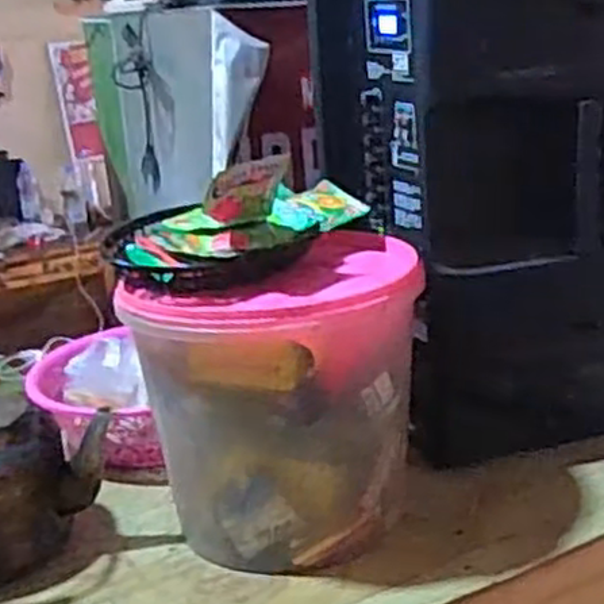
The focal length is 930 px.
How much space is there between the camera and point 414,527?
0.814 meters

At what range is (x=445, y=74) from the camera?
81.2 cm

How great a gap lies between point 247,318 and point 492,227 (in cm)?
26.2

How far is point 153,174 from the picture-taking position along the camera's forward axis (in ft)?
5.277

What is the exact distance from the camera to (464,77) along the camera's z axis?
0.813m

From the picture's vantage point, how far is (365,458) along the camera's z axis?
792 mm

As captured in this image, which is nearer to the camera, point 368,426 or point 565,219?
point 368,426

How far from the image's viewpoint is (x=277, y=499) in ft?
2.545

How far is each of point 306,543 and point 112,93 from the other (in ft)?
3.712

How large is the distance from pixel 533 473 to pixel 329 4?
526 mm

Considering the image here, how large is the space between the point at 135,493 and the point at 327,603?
0.268 metres

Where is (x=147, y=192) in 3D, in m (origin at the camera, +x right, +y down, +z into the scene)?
(-0.263, -0.187, 1.635)

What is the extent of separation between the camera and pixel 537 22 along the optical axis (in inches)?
31.36

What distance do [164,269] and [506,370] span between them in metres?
0.339

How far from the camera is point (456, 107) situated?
82.1 cm

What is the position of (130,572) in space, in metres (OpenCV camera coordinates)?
(-0.149, 0.235, 0.816)

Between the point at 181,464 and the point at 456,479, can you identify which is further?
the point at 456,479

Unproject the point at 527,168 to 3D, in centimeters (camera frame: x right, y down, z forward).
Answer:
(20.5, -12.1, 84.1)

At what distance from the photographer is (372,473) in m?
0.796

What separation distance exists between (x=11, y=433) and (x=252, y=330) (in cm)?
22.3
